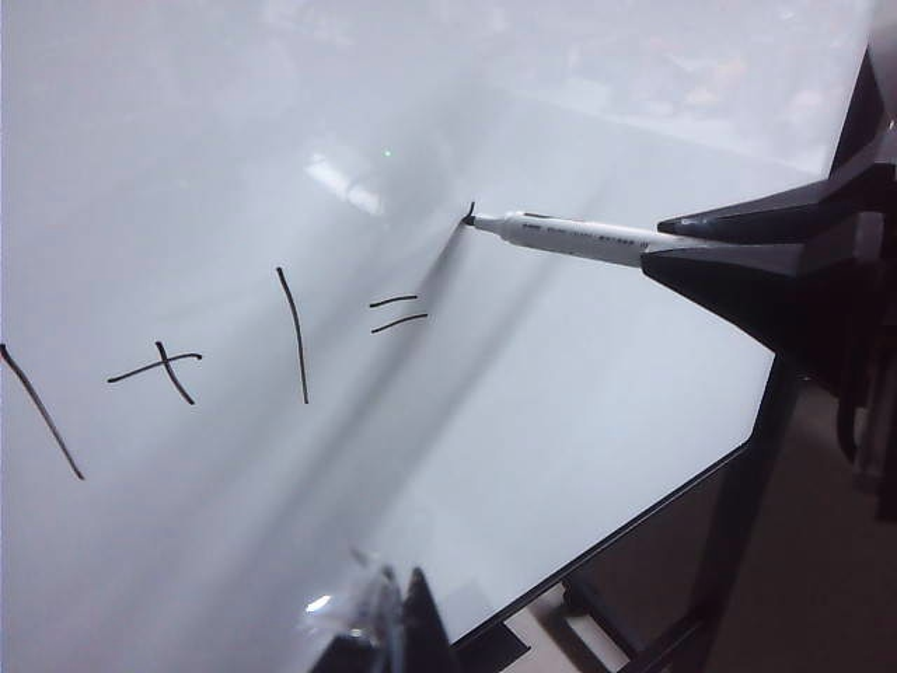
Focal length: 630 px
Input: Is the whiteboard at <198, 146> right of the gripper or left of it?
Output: left
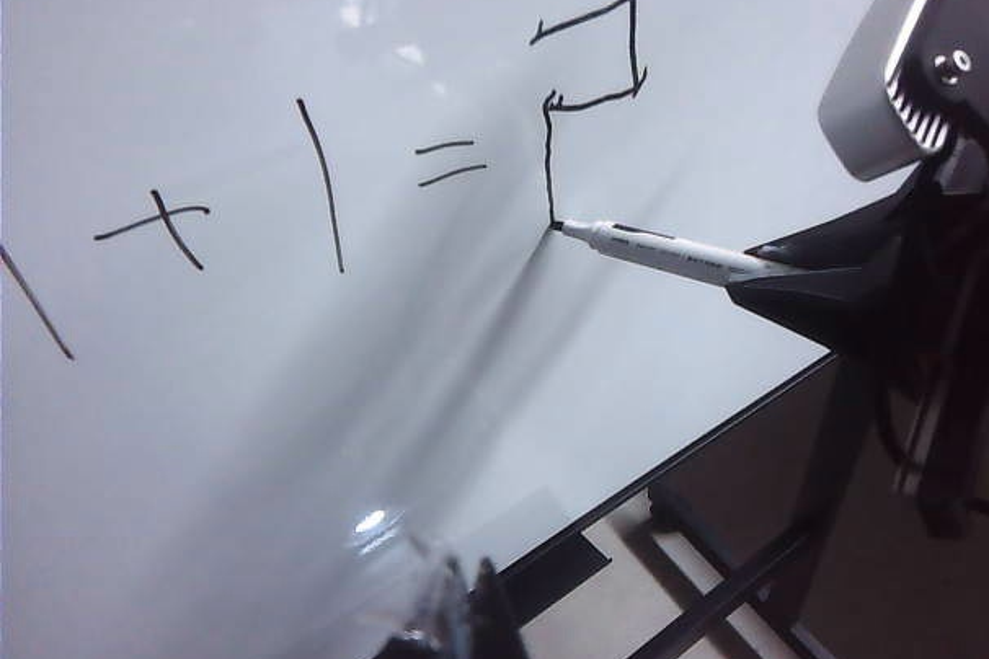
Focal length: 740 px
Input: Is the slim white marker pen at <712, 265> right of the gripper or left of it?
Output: right
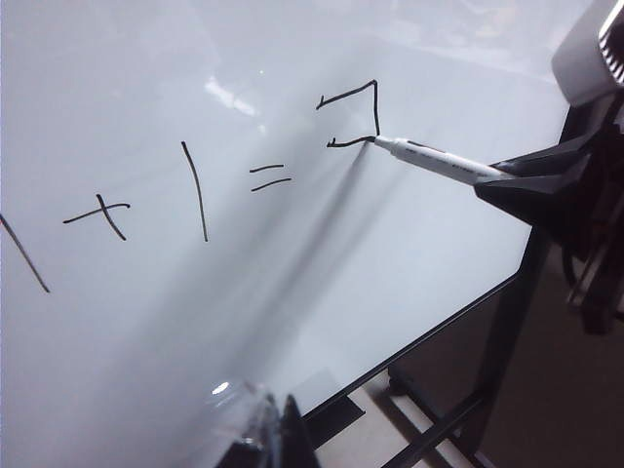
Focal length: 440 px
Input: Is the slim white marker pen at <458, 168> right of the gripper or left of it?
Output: right
